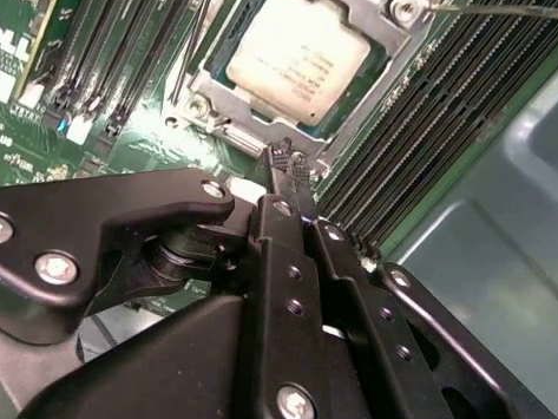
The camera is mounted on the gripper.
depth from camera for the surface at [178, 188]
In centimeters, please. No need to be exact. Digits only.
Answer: 11
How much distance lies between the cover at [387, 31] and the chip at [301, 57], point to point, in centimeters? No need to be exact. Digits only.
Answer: 3
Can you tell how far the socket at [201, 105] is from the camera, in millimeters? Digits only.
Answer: 177
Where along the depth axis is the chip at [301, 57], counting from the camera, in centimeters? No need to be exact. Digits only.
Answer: 17
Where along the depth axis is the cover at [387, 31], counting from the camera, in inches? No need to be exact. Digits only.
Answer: 7
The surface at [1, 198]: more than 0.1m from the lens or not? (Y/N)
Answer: N.
